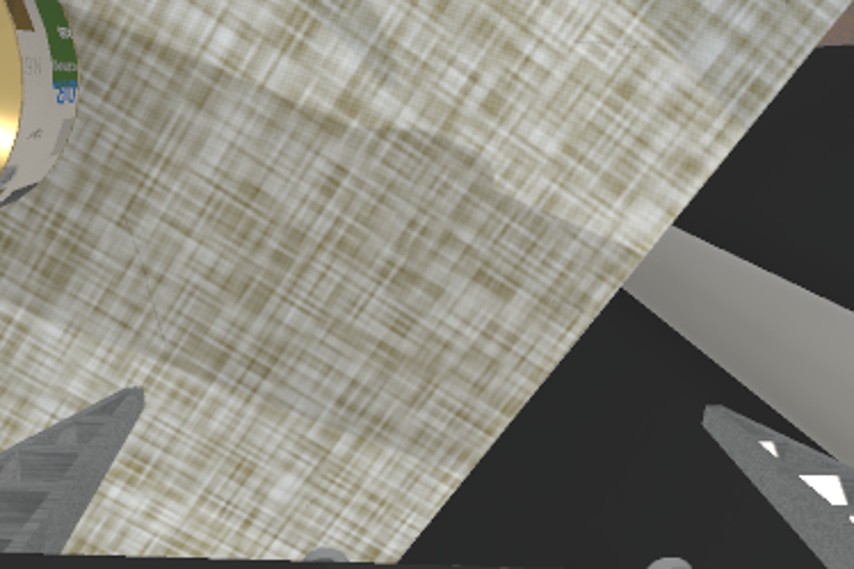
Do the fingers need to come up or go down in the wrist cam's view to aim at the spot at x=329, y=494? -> down
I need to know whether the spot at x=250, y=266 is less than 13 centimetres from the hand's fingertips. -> yes
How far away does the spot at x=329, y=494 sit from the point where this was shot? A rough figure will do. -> 19 centimetres
